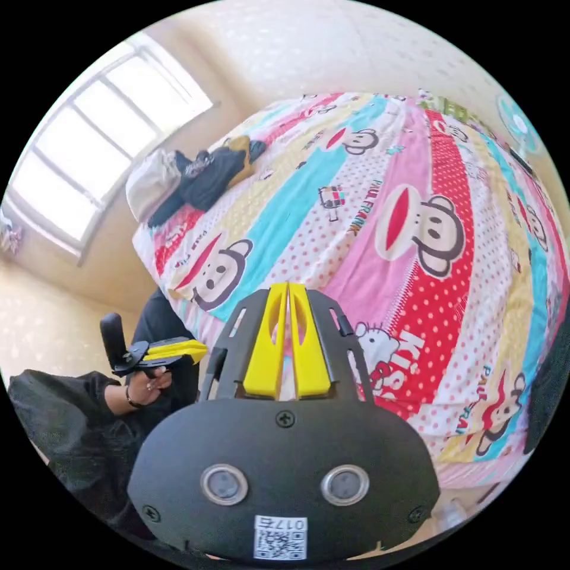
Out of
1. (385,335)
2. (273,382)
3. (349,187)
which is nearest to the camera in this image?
(273,382)

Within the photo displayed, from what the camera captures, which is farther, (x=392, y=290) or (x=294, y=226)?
(x=294, y=226)

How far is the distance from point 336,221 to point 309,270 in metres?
0.111

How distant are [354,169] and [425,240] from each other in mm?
243

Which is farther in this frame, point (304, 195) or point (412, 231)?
point (304, 195)

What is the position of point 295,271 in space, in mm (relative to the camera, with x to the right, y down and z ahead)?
(17, -34, 273)

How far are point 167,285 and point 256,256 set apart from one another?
10.15 inches

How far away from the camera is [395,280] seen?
20.9cm

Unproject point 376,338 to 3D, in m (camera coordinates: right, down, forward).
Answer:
(0.114, 0.059, 0.187)

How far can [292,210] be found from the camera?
1.063ft

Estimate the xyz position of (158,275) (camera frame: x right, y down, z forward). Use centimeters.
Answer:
(-37.9, -4.8, 41.2)

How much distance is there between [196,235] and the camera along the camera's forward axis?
410 millimetres

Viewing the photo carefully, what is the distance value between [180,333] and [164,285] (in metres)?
0.141

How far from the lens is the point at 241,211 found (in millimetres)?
381

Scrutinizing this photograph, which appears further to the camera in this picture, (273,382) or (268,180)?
(268,180)

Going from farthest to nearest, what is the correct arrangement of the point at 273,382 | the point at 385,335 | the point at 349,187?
the point at 349,187 > the point at 385,335 > the point at 273,382

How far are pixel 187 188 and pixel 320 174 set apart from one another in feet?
1.415

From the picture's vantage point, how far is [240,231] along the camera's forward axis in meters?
0.351

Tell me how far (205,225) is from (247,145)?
0.351 meters

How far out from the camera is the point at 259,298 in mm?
101

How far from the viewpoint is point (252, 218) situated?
356 millimetres

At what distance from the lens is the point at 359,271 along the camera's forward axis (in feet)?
0.776

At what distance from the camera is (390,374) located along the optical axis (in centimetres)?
16.1
